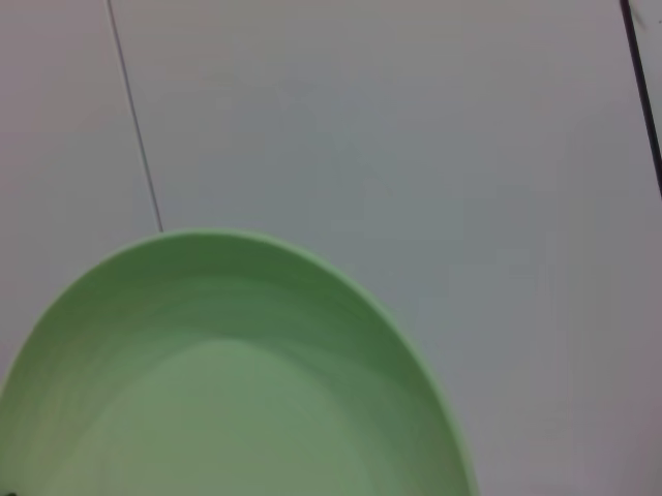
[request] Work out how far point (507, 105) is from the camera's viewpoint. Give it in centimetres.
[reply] Roughly 35.7 cm.
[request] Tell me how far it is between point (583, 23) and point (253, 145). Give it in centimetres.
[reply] Roughly 21.0 cm.
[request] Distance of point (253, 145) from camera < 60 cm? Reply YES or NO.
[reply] YES.
